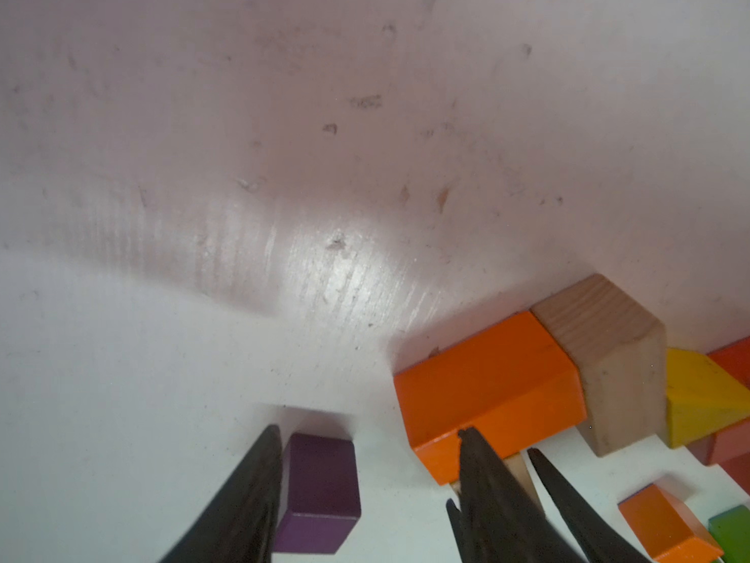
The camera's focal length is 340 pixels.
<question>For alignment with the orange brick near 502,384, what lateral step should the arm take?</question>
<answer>right 0.046 m</answer>
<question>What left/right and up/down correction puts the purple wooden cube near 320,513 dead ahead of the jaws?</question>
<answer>left 0.017 m, down 0.048 m</answer>
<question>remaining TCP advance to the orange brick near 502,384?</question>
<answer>0.021 m</answer>
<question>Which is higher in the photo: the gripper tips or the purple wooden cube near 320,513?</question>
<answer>the gripper tips</answer>
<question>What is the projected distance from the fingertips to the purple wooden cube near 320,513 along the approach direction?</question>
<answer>0.009 m</answer>
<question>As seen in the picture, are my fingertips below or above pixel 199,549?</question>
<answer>above</answer>
